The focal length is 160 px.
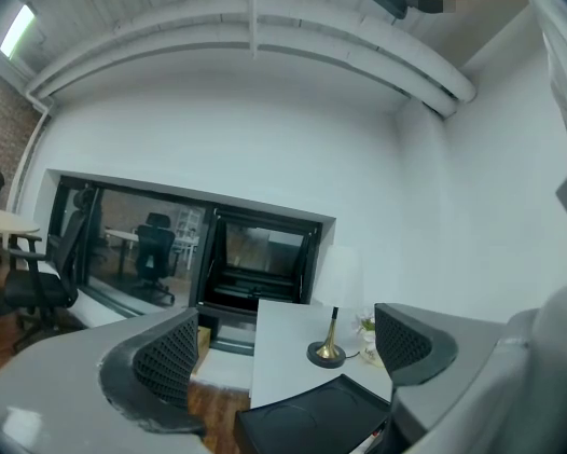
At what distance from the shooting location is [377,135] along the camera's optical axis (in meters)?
1.214

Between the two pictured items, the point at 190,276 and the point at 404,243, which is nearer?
the point at 404,243

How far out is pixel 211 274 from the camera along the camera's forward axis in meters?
1.337

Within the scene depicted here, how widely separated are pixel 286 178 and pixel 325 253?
1.994 ft

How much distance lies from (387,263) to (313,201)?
718 mm

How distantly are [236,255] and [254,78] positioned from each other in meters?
1.653

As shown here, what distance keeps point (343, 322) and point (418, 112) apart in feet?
5.437

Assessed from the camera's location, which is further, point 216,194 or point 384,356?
point 216,194

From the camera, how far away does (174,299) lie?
1224mm

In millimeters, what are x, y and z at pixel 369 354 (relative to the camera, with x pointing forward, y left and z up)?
(416, -277, -416)

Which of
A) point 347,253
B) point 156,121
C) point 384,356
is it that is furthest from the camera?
point 156,121

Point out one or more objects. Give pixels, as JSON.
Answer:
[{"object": "tray", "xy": [308, 432]}]

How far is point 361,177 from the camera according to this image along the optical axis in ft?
3.709

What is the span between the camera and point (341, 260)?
44.4 centimetres

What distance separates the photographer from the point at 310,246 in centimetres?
130.4

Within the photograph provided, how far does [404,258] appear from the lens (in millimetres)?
1040

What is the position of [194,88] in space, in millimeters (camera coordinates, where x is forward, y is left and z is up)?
(1089, 811, 1252)

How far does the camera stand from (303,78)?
113.3 cm
